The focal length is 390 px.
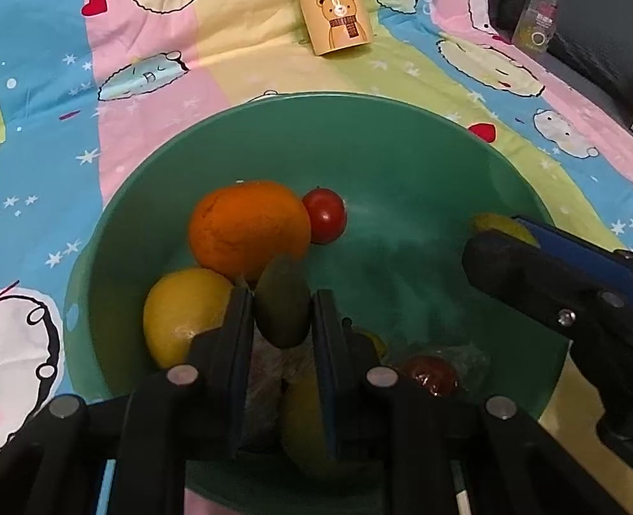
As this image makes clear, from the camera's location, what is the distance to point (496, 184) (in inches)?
7.13

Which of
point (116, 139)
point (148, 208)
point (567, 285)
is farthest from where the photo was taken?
point (116, 139)

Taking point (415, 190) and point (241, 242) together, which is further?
point (415, 190)

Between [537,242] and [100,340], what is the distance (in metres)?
0.162

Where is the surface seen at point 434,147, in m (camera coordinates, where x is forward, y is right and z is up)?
(0.203, 0.066, 0.059)

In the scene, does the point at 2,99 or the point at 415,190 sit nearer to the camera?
the point at 415,190

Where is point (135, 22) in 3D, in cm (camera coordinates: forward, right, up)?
(31.0, -18.2, 23.3)

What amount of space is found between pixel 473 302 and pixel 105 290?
0.616 ft

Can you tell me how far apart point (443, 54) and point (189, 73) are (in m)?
0.311

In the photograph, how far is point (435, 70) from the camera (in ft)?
1.283

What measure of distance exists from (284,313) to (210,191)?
10.7 cm

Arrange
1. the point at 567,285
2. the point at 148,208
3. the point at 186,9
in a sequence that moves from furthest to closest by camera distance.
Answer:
the point at 186,9 → the point at 148,208 → the point at 567,285

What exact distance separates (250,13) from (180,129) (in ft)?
0.612

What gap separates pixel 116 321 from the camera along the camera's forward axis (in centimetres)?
15.1

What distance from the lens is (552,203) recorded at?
0.279 meters

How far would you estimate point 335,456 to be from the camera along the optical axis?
74 mm

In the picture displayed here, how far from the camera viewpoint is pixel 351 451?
0.073m

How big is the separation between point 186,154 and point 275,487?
15.9 cm

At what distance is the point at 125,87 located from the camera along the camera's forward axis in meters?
0.356

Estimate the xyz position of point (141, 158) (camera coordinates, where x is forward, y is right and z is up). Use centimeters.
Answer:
(27.2, -13.5, 7.4)

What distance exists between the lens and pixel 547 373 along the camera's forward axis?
0.129 meters

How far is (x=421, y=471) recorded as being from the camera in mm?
59

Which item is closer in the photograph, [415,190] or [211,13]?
[415,190]
